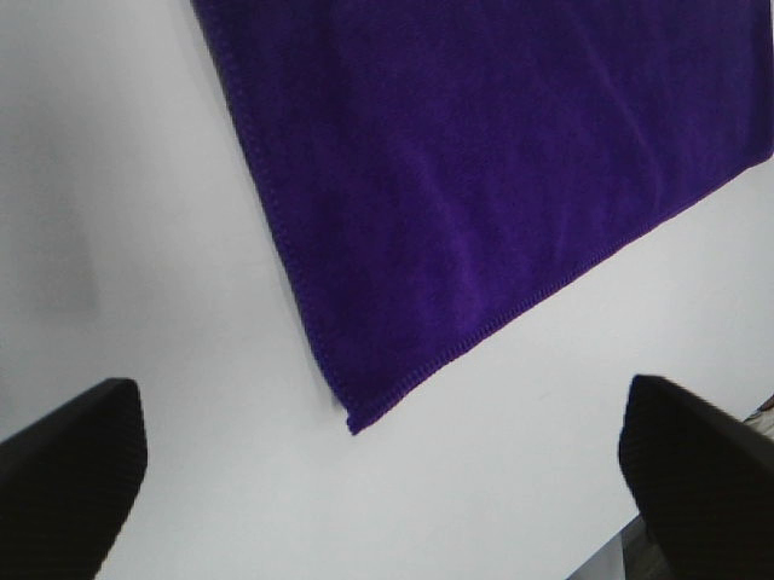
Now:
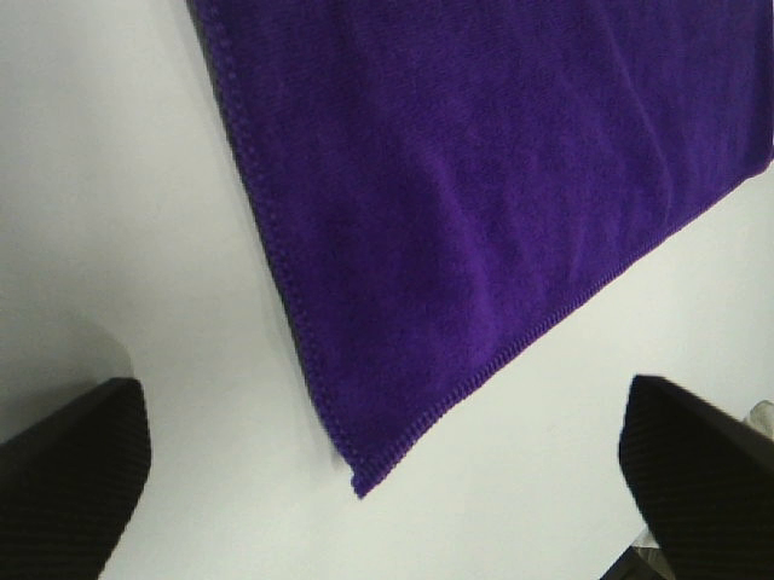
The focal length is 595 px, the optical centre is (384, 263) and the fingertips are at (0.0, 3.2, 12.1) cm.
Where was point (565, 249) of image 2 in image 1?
[549, 233]
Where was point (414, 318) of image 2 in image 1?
[402, 289]
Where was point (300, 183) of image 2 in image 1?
[298, 175]
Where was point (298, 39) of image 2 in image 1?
[293, 61]
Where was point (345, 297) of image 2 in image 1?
[339, 269]
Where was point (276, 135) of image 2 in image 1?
[277, 138]
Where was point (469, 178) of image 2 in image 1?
[450, 170]
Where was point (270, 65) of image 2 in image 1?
[271, 83]
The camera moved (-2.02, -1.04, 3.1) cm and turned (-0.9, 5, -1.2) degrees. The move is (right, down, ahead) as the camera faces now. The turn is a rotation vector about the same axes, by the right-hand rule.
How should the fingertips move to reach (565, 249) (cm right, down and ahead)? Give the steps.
Same point in image 1: (549, 233)
Lens distortion: small
Without the rotation = (549, 233) rotated by (0.9, -5, 1.2) degrees = (495, 227)
Parallax in x = 495 - 565 = -70 px
Pixels from centre = 495 - 384 = 111 px
Depth = (focal length * move right - pixels from centre * move ahead) / parallax = (595 * (-2.02) - 111 * 3.1) / (-70) = (-1201.9 - 344.1) / (-70) = -1546 / (-70) = 22.1 cm
Right of the camera = (x - centre x) * depth / focal length = (565 - 384) * 22.1 / 595 = 6.7 cm
Down from the camera = (y - centre y) * depth / focal length = (249 - 263) * 22.1 / 595 = -0.5 cm
Offset = (right, down, depth) - fingertips = (6.7, -0.5, 22.1) - (0.0, 3.2, 12.1) = (6.7, -3.7, 10.0) cm
Is that point where the fingertips would close? no
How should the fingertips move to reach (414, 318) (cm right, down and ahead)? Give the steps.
Same point in image 1: (402, 289)
Lens distortion: small
Without the rotation = (402, 289) rotated by (0.9, -5, 1.2) degrees = (350, 279)
Parallax in x = 350 - 414 = -64 px
Pixels from centre = 350 - 384 = -34 px
Depth = (focal length * move right - pixels from centre * move ahead) / parallax = (595 * (-2.02) - (-34) * 3.1) / (-64) = (-1201.9 - (-105.4)) / (-64) = -1096.5 / (-64) = 17.1 cm
Right of the camera = (x - centre x) * depth / focal length = (414 - 384) * 17.1 / 595 = 0.9 cm
Down from the camera = (y - centre y) * depth / focal length = (318 - 263) * 17.1 / 595 = 1.6 cm
Offset = (right, down, depth) - fingertips = (0.9, 1.6, 17.1) - (0.0, 3.2, 12.1) = (0.9, -1.6, 5.0) cm
Is that point where the fingertips would close? no
